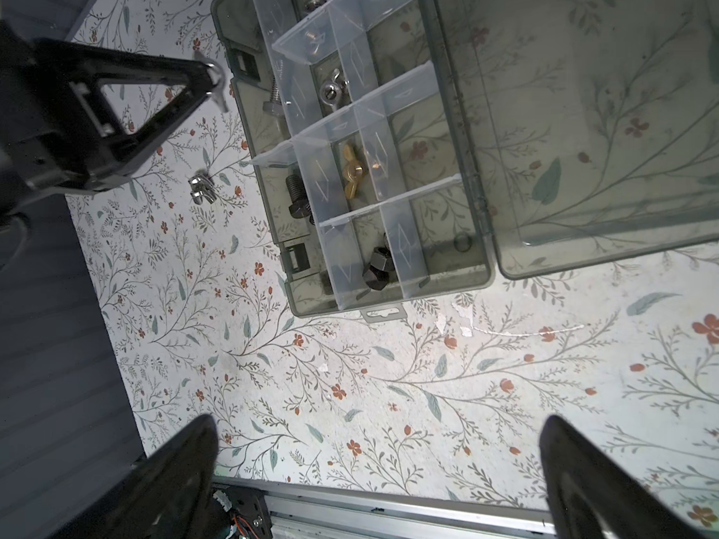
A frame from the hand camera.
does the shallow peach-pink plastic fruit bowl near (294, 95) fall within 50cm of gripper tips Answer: I can't answer that: there isn't a shallow peach-pink plastic fruit bowl in the photo.
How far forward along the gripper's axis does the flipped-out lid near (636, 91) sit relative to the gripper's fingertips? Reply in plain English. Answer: For the fingertips to be even with the flipped-out lid near (636, 91), the arm must advance 16.9cm.
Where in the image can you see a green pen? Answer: I don't see any green pen in this image.
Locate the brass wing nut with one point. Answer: (352, 170)
